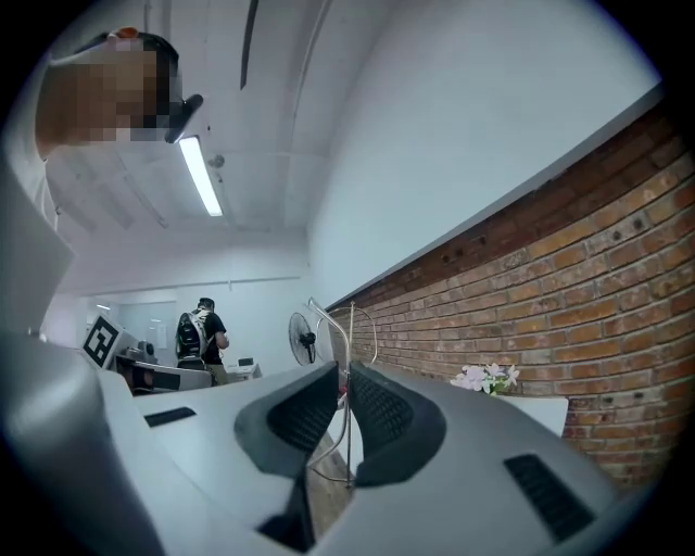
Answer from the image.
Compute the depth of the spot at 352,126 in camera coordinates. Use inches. Around 44.0 in.
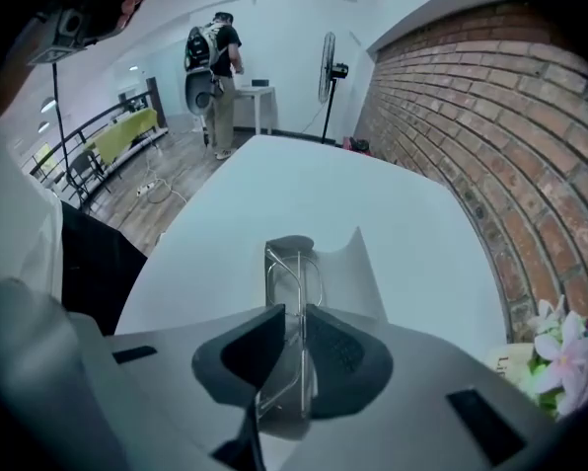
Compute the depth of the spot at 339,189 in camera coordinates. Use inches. Around 9.1 in.
